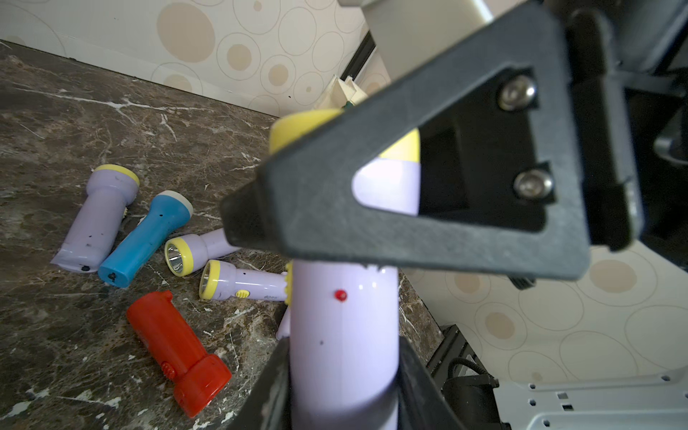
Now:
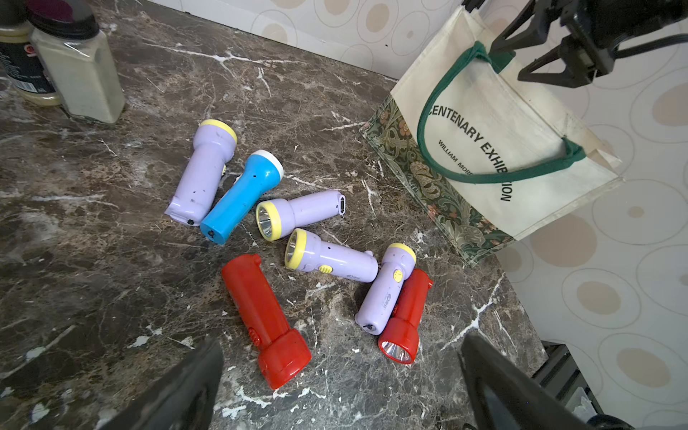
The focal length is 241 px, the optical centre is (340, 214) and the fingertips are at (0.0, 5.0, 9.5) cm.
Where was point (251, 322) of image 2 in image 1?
[163, 356]
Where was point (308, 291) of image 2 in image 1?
[227, 319]
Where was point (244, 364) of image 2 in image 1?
[158, 404]
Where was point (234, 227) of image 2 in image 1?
[140, 267]
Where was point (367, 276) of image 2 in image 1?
[284, 293]
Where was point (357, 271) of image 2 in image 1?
[274, 291]
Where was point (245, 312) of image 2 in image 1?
[156, 348]
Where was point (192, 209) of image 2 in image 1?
[88, 254]
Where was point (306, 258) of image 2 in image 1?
[221, 286]
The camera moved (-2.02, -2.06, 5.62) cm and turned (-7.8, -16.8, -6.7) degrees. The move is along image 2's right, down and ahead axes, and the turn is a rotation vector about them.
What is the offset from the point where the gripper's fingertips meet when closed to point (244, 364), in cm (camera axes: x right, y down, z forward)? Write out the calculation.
Same point in image 1: (158, 404)
Lens distortion: small
Corrected for the turn = (158, 404) rotated by (7.8, 16.8, 6.7) degrees = (246, 319)
Parallax in y = 319 - 364 = -45 px
Pixels from centre = 319 - 214 = 105 px
Depth = (focal length * move down - pixels from centre * move ahead) / parallax = (241 * (-2.06) - 105 * 5.62) / (-45) = (-496.46 - 590.1) / (-45) = -1086.56 / (-45) = 24.1 cm
Right of the camera ~ -9.7 cm
Down from the camera ~ 14.0 cm
Offset = (right, down, depth) - fingertips = (-9.7, 14.0, 24.1) - (0.0, 5.0, 9.5) = (-9.7, 9.0, 14.6) cm
Is that point where the fingertips would close? no
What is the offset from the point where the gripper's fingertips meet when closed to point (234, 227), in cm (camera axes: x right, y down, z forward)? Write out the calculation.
Same point in image 1: (140, 267)
Lens distortion: small, but non-square pixels can throw off triangulation
Depth ~ 27.0 cm
Right of the camera ~ -11.9 cm
Down from the camera ~ 1.3 cm
Offset = (right, down, depth) - fingertips = (-11.9, 1.3, 27.0) - (0.0, 5.0, 9.5) = (-11.9, -3.7, 17.5) cm
Is that point where the fingertips would close? no
